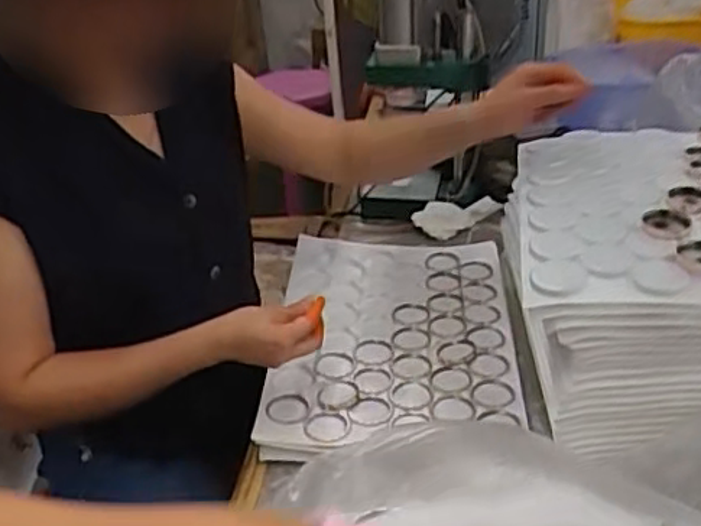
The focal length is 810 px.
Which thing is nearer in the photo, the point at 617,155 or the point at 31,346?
the point at 31,346

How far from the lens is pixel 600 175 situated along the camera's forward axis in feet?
3.203

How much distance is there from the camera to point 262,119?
3.565ft

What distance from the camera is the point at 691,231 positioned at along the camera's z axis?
81.1cm

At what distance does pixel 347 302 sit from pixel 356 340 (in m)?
0.102

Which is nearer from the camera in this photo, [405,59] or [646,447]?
[646,447]

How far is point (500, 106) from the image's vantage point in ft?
3.250

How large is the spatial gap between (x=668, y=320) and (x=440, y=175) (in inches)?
28.79

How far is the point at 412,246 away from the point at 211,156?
0.494 meters

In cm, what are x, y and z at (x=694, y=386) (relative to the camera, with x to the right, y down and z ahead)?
(33.2, 11.9, 77.6)

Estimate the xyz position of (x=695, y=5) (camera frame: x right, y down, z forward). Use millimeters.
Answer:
(833, -622, 1968)

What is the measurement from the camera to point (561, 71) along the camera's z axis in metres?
1.002

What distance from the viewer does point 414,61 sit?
1294 mm

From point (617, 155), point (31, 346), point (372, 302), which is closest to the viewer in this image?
point (31, 346)

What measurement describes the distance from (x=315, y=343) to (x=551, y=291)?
28.5 cm

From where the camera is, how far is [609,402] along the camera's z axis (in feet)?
2.613

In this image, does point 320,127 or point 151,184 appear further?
point 320,127

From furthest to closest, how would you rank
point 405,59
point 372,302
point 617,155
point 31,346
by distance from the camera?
point 405,59, point 372,302, point 617,155, point 31,346

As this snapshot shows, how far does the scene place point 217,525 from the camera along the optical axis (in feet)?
1.093

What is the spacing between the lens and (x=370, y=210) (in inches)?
56.28

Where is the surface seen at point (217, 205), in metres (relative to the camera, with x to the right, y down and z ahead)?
(-0.159, -0.068, 0.983)

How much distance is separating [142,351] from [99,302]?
238 millimetres

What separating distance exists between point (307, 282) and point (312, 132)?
0.236 meters
